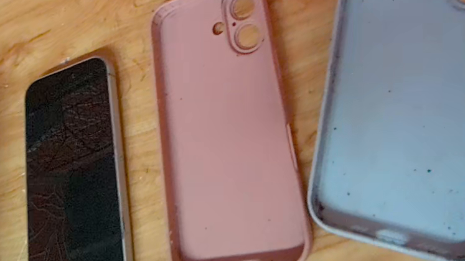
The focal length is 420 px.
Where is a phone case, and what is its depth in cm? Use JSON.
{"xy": [233, 186], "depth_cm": 21.7}
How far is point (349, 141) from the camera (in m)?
0.199
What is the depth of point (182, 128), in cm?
23.8
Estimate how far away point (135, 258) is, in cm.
23.4
